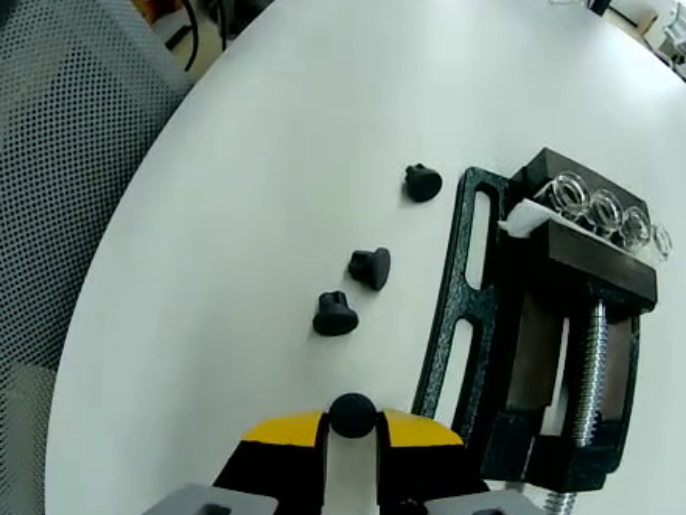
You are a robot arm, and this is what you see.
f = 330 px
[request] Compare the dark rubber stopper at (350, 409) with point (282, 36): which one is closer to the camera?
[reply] the dark rubber stopper at (350, 409)
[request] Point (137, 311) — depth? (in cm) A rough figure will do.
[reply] 14 cm
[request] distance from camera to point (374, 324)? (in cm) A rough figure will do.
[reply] 14 cm
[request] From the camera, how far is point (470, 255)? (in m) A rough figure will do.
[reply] 0.15 m
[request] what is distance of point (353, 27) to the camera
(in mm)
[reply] 219 mm
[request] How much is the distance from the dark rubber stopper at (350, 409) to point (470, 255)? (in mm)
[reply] 91 mm
